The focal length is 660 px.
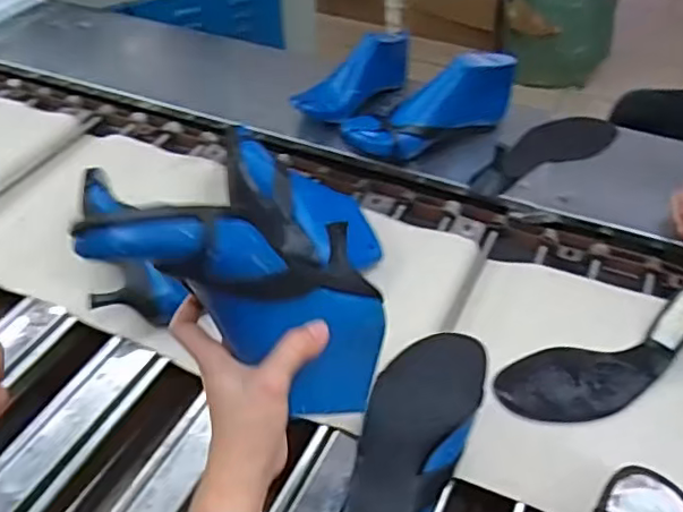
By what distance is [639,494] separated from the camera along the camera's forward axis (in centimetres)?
52.6

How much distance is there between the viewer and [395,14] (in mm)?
1076

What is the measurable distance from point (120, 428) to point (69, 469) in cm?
5.7

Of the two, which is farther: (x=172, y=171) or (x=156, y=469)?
(x=172, y=171)

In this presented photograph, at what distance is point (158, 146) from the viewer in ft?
3.396

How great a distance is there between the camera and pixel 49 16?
4.210 feet

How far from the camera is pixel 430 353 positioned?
0.627m

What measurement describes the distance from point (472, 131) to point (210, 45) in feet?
2.997

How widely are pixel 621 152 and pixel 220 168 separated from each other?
584 mm

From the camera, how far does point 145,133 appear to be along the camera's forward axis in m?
1.056

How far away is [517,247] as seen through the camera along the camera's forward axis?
0.849 meters

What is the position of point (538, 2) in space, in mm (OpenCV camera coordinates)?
(669, -859, 2202)

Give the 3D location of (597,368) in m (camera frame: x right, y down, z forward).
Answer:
(0.273, 0.120, 0.688)

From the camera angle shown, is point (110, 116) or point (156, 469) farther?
point (110, 116)

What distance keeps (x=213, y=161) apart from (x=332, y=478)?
547mm

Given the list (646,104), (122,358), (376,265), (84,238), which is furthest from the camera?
(646,104)

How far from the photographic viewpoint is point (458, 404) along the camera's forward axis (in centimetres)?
59.8

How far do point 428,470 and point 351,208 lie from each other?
0.359 m

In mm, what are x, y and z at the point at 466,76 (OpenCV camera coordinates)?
(170, -245, 891)

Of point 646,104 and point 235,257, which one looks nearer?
point 235,257

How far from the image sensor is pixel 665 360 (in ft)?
2.211

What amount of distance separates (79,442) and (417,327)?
0.366 metres

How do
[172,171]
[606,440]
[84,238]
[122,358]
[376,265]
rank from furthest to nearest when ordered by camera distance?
[172,171]
[376,265]
[122,358]
[606,440]
[84,238]
